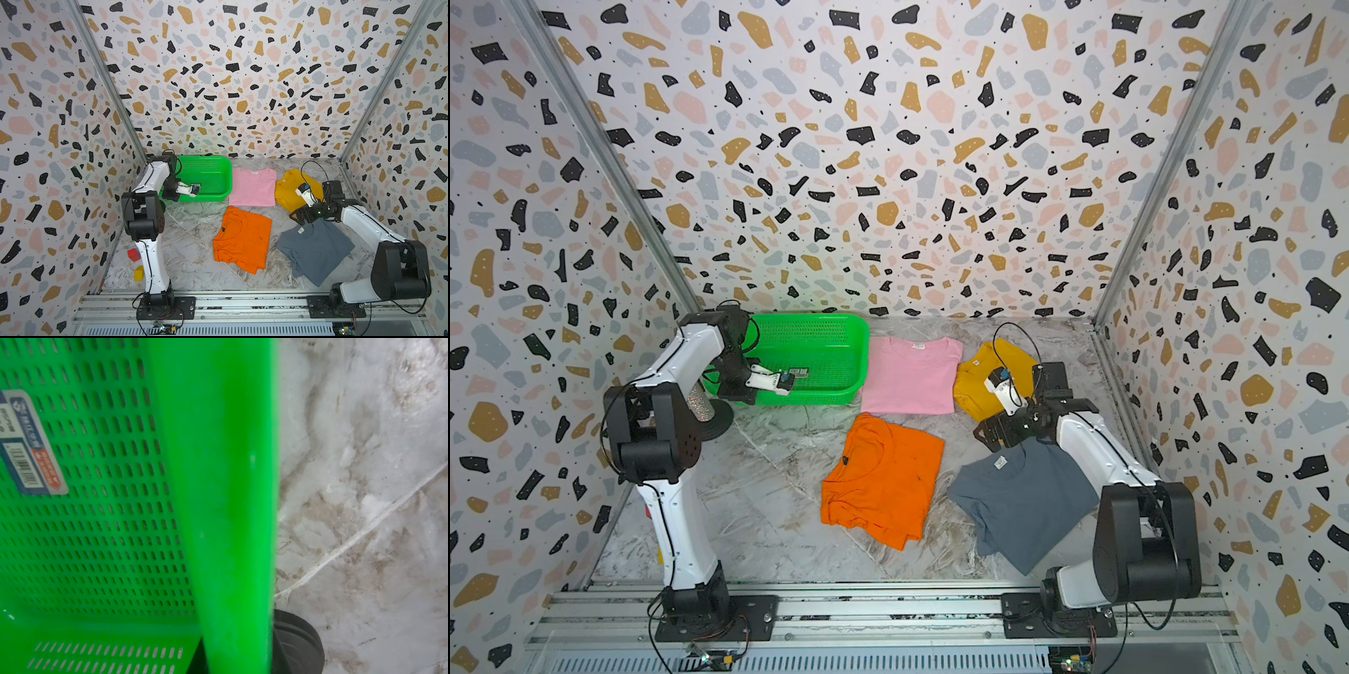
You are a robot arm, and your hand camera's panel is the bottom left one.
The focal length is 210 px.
Find the left/right offset of the sticker at pixel 20,442 relative to the tips of the gripper. [cm] Tell me briefly. Answer: Looks like 12.3 centimetres to the left.
From the tips of the fingers, how far forward along the approach axis is the sticker at pixel 20,442 in cm? Tell me briefly. Answer: Roughly 5.9 centimetres ahead of the tips.
Say whether I should move up or down, in my camera's view, to point at the sticker at pixel 20,442. Tell me briefly. Answer: Up, in the image.
